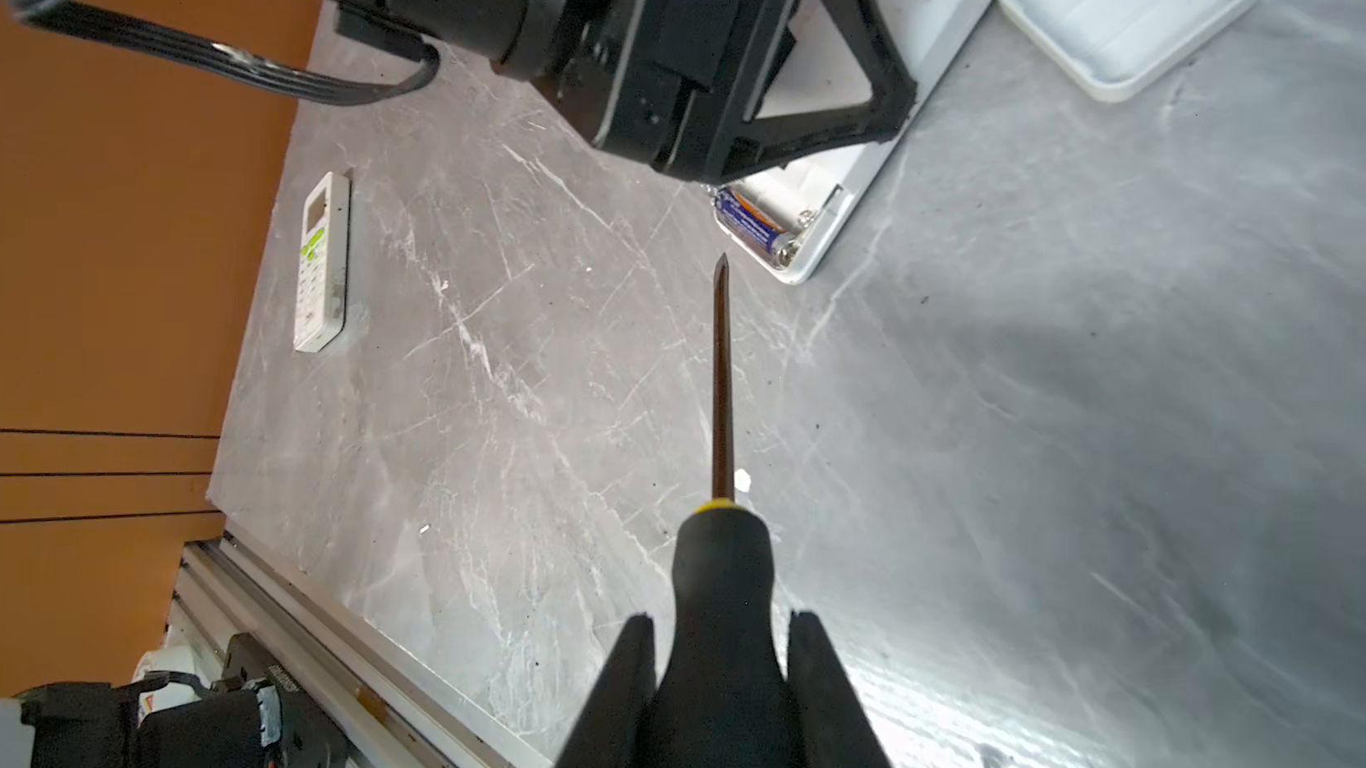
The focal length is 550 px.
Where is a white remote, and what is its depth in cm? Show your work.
Pixel: (325, 216)
Edges: (317, 350), (329, 173)
Size in the image = √((329 - 317)² + (350 - 173)²) = 177 px
Real size ≈ 14.5 cm
Distance = focal length × real size / size in the image = 550 × 14.5 / 177 = 45.1 cm
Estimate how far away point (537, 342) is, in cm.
28.7
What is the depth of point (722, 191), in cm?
21.9
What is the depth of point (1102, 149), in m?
0.155
